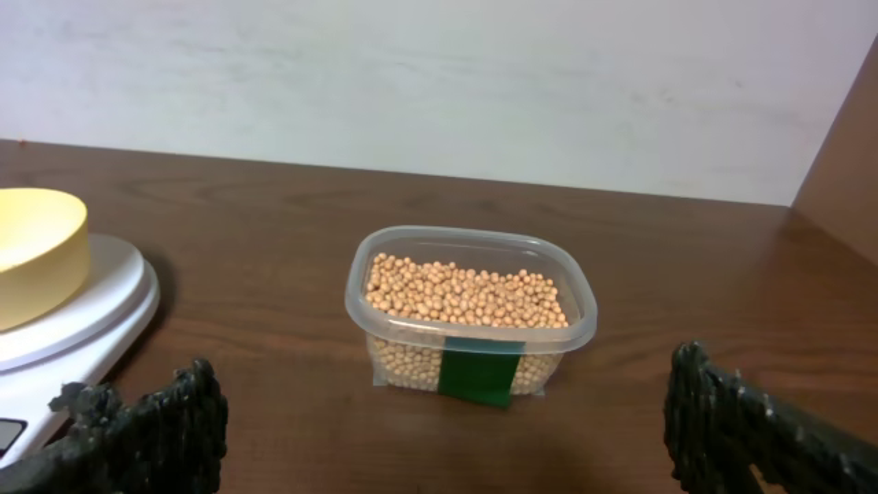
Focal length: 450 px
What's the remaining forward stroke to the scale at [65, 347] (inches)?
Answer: 5.5
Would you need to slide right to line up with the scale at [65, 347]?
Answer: nope
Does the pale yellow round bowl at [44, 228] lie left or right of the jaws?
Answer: left
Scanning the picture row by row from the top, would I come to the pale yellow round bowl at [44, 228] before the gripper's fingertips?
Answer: yep
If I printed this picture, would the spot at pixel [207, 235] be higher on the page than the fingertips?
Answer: yep
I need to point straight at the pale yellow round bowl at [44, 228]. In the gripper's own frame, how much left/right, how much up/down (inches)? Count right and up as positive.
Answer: -11.0, -1.9
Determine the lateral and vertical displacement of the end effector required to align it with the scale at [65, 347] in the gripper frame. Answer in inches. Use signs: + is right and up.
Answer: -8.7, -3.7
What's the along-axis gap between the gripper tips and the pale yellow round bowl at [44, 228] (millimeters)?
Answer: 215
